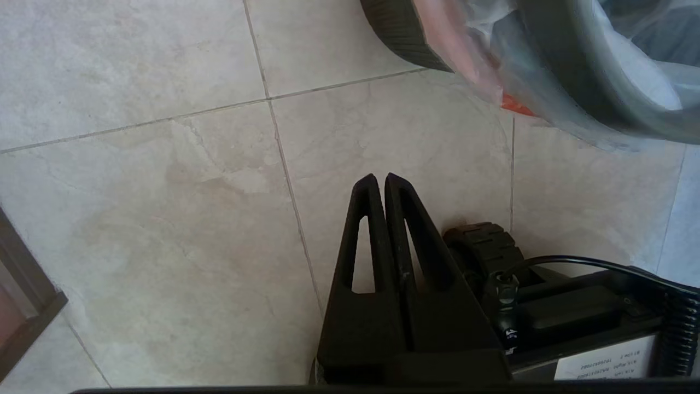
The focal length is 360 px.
| depth at pixel <535, 96> | 15.7 cm |
| viewer distance to pixel <463, 140> | 46.3 cm |
| pixel <89, 370> z distance from camera | 47.9 cm |
| distance from camera to pixel <662, 202> | 58.7 cm |
| nearer the camera, pixel <640, 192> or pixel <219, 324> | pixel <219, 324> |
| depth at pixel <625, 189> | 56.0 cm |
